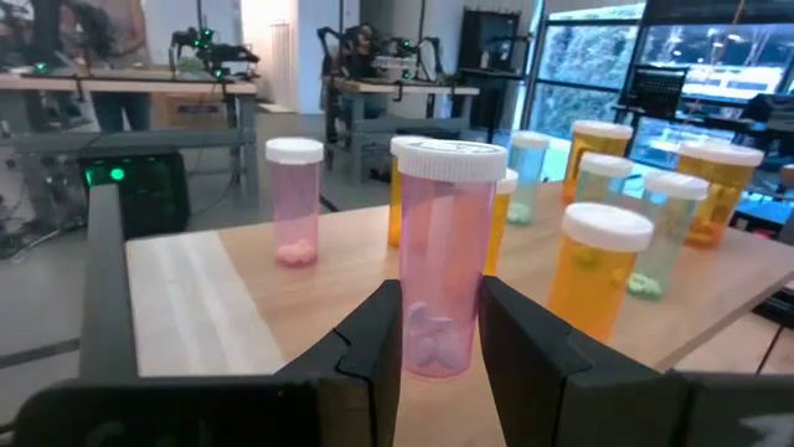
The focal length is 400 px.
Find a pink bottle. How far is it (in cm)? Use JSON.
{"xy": [293, 154], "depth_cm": 19.0}
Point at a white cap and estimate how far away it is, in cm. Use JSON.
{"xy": [604, 227], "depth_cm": 12.8}
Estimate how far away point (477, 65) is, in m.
3.887
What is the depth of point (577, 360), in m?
0.063
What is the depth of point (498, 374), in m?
0.087
